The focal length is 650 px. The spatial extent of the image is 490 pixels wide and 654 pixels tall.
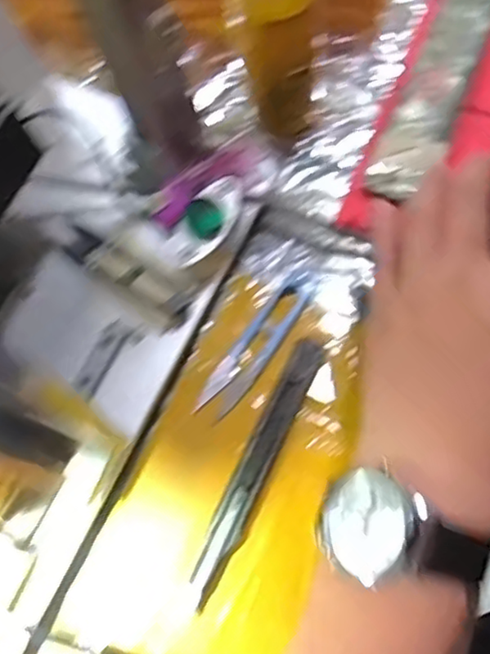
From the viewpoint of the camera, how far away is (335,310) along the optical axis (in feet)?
1.262

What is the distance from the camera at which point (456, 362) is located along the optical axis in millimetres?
264

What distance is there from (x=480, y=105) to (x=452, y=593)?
325 mm

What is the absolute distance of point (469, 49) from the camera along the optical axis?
437 mm

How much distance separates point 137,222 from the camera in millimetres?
403

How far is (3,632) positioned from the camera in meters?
0.314

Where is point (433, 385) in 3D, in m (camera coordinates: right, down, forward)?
(0.080, 0.025, 0.267)

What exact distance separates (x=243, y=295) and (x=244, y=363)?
1.79 inches

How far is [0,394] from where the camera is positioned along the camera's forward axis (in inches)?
8.02

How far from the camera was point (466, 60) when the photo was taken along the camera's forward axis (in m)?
0.434

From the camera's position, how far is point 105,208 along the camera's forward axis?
0.408 meters

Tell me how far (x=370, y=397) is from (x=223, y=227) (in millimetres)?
139

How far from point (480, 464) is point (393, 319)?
0.272ft

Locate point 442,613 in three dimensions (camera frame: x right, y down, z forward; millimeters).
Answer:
(75, 108, 236)

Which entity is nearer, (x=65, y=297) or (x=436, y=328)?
(x=436, y=328)

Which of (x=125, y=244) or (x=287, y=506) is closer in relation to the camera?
(x=287, y=506)

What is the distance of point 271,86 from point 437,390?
24.7 cm

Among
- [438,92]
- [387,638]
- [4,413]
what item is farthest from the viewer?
[438,92]

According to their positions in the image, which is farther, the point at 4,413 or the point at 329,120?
the point at 329,120

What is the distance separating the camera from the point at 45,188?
41.1 cm

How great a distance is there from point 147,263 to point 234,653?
21.9cm

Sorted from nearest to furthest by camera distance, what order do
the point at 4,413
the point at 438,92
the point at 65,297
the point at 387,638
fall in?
the point at 4,413 → the point at 387,638 → the point at 65,297 → the point at 438,92

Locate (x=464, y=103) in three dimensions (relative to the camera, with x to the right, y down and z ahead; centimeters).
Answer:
(14.8, -15.0, 42.8)
